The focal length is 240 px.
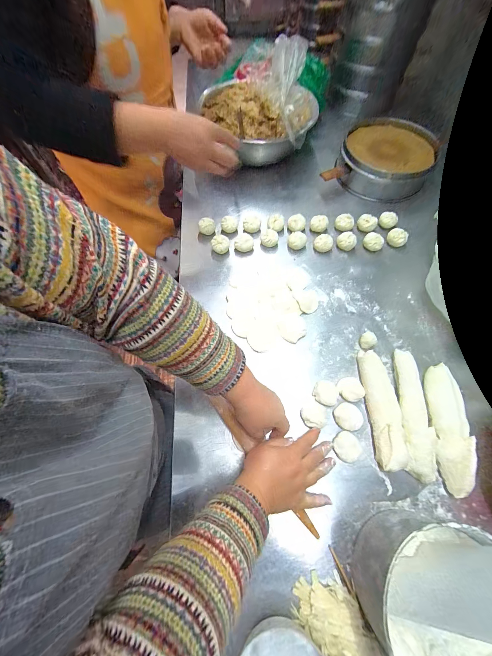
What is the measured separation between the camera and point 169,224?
716mm

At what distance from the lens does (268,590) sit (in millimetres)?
334

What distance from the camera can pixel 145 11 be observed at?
17.64 inches

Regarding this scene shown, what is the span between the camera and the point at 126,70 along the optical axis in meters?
0.424

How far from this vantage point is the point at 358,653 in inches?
11.44

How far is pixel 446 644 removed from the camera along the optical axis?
10.43 inches

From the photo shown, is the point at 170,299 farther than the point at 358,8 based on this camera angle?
No

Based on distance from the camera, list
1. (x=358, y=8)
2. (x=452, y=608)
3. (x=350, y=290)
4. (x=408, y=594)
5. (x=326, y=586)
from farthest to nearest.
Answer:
(x=358, y=8) → (x=350, y=290) → (x=326, y=586) → (x=408, y=594) → (x=452, y=608)

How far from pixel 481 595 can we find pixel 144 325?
16.20 inches

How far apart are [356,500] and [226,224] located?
0.595 metres

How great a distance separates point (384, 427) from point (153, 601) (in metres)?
0.361

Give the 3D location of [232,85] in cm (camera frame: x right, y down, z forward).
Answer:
(-3.7, -66.7, 67.2)

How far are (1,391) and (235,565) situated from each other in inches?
10.21

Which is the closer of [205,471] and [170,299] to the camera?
[170,299]

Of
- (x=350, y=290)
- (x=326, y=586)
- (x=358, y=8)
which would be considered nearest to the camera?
(x=326, y=586)

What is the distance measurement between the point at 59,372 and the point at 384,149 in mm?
874

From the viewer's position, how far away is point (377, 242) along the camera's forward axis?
0.548 m

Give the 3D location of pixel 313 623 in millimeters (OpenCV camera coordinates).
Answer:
(85, 373, 309)

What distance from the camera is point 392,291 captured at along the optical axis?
525mm

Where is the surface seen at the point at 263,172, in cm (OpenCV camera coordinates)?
(4.9, -43.7, 68.6)

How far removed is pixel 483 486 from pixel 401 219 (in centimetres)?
56.9

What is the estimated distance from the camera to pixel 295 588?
1.093 ft

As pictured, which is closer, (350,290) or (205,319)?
(205,319)
